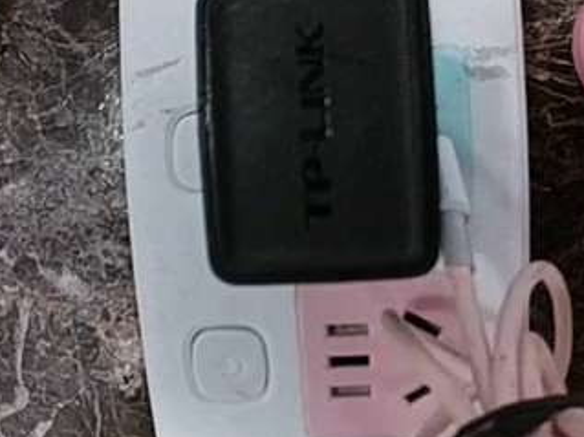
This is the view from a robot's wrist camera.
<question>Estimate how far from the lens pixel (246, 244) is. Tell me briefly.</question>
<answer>Looking through the camera, pixel (246, 244) is about 7.0 cm away.</answer>
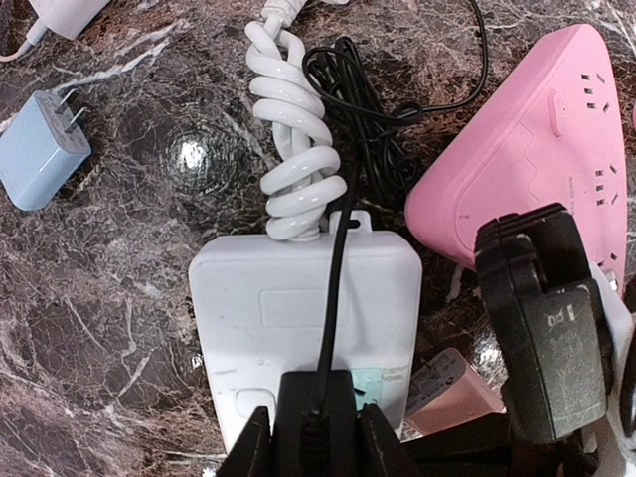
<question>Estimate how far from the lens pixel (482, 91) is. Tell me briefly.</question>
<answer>Looking through the camera, pixel (482, 91) is about 13.5 cm away.</answer>
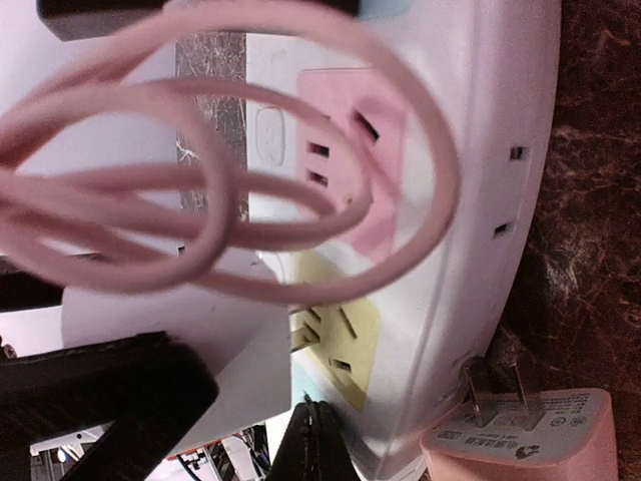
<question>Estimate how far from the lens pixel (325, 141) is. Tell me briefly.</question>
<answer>Looking through the camera, pixel (325, 141) is about 6.7 cm away.</answer>
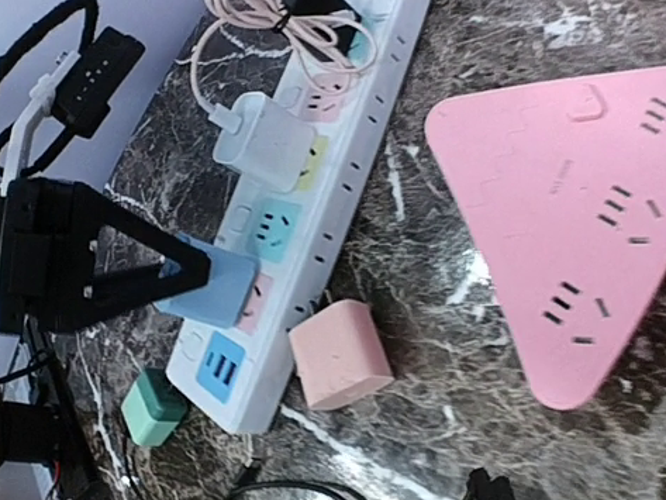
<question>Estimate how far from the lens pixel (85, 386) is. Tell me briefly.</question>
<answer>Looking through the camera, pixel (85, 386) is about 41.4 cm away.</answer>
